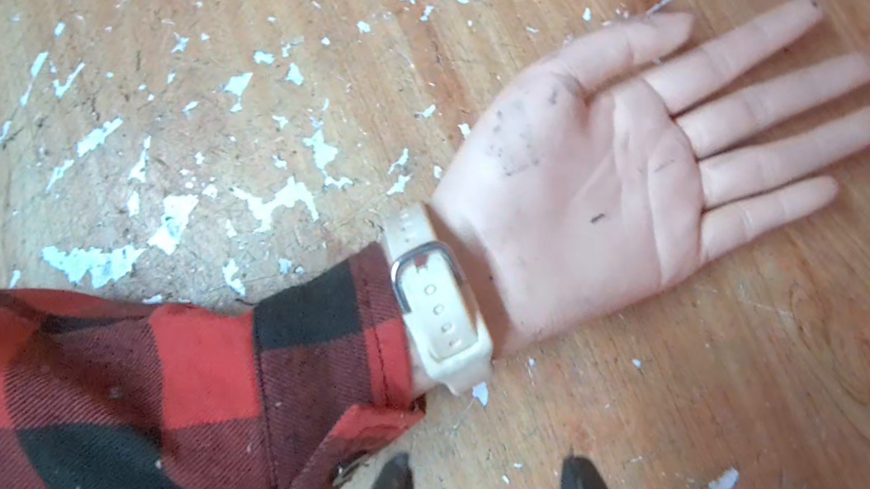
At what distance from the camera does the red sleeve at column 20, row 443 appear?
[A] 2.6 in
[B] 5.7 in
[B] 5.7 in
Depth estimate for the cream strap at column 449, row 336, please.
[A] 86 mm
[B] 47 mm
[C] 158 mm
[C] 158 mm
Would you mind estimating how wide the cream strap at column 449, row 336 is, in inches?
0.8 in
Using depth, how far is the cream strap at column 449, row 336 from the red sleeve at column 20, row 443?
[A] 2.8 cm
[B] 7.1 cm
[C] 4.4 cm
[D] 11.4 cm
[D] 11.4 cm
